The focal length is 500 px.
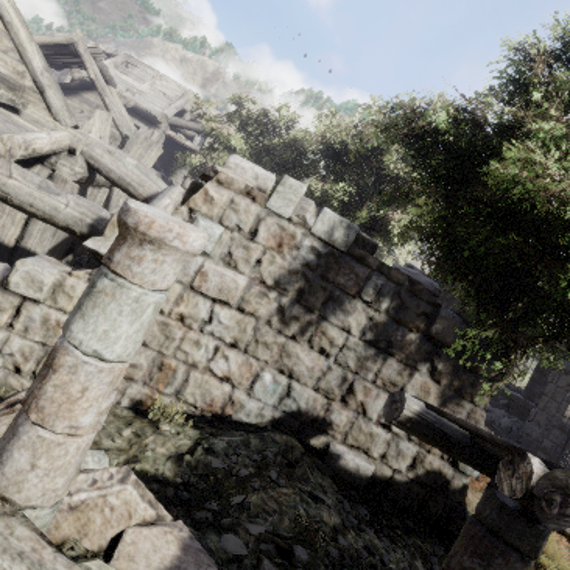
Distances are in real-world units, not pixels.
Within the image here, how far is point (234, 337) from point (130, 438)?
157 centimetres

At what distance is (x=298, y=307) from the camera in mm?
6166

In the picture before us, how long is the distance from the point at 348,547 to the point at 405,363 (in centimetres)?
224

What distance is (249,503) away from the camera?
4835mm

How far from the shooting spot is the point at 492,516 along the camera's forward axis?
406 cm

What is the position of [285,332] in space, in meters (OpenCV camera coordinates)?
(0.01, 0.55, 6.18)

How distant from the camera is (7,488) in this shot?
316 cm

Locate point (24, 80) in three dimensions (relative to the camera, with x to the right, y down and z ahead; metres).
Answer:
(-4.96, -3.91, 9.09)

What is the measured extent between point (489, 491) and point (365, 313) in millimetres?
2595

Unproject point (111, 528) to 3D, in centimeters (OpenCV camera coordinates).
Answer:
(-125, 172, 376)

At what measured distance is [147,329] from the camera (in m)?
3.34

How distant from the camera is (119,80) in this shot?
26142mm

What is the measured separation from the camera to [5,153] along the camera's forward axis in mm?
7318

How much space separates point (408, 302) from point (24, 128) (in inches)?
277

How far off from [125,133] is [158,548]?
16959 millimetres

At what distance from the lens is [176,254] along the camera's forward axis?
3179 millimetres

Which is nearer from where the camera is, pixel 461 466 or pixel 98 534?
pixel 98 534

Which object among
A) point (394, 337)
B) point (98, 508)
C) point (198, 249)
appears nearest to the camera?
point (198, 249)

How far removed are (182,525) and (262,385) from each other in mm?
2423

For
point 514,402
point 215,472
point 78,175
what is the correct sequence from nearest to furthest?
point 215,472 < point 78,175 < point 514,402

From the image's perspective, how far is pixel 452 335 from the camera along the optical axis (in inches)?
255

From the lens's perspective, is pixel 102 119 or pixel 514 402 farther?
pixel 514 402

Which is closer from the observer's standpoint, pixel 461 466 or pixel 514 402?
pixel 461 466
